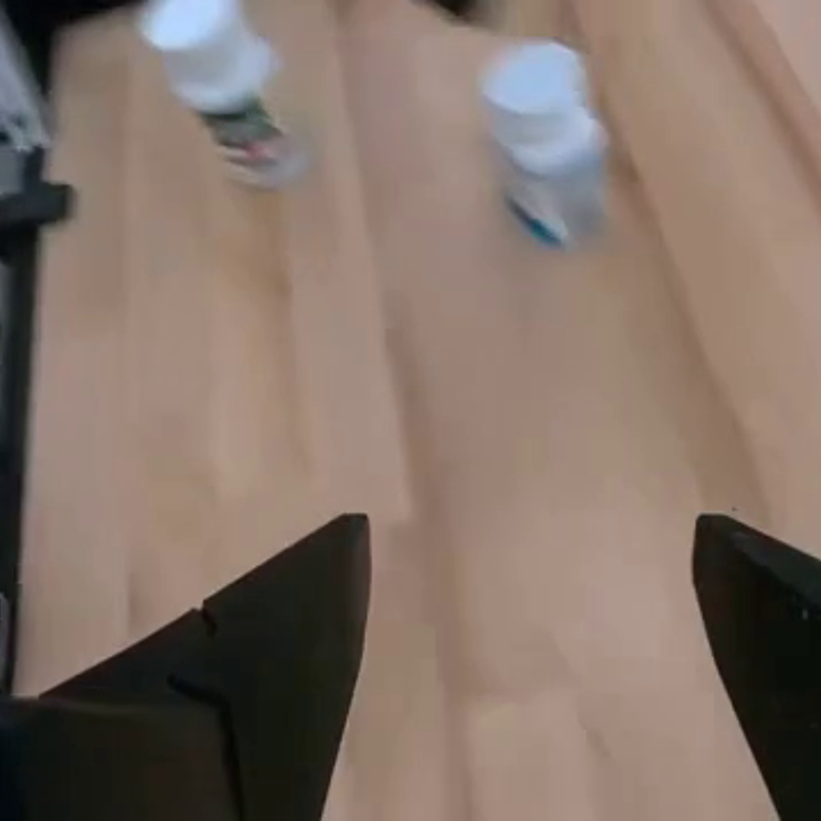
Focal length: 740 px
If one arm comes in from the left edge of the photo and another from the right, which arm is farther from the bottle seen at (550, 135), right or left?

left

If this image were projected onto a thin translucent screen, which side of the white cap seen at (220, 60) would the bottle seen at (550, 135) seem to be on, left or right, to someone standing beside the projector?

right

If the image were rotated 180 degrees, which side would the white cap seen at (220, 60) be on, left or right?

right

